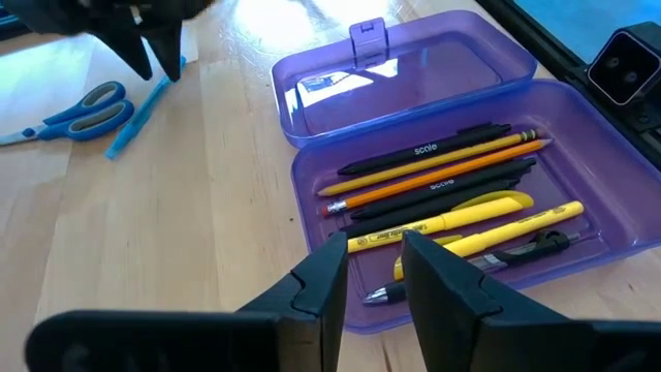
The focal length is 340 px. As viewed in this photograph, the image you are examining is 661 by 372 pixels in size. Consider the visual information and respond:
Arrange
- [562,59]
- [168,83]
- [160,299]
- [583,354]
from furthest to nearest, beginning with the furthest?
1. [168,83]
2. [562,59]
3. [160,299]
4. [583,354]

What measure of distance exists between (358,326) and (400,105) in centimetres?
20.1

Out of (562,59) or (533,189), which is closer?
(533,189)

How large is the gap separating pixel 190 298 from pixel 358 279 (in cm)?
12.5

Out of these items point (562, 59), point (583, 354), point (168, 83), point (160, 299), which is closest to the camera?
point (583, 354)

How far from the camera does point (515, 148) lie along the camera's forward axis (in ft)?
0.861

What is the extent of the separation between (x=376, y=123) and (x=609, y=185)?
0.577 feet

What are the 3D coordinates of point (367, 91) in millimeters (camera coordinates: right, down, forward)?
(33, -98, 333)

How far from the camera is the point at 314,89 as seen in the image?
0.345 metres

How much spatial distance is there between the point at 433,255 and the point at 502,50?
1.047 ft

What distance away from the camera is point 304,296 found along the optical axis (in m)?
0.065

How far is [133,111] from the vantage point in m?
0.362

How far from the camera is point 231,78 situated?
1.229 feet

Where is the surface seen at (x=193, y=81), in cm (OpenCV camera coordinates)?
(-16.0, -12.4, 38.1)

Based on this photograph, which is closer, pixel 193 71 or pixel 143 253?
pixel 143 253

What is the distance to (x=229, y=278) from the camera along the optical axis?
25.0cm

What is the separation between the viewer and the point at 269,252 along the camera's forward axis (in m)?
0.256

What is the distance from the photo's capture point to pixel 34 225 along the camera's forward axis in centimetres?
29.8

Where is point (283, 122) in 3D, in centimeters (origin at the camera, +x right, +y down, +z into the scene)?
(-4.7, -6.2, 31.1)

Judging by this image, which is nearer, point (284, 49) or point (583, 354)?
point (583, 354)

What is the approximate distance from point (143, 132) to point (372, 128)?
0.242m

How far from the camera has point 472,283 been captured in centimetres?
7.0

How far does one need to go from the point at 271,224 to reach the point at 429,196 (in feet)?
0.411
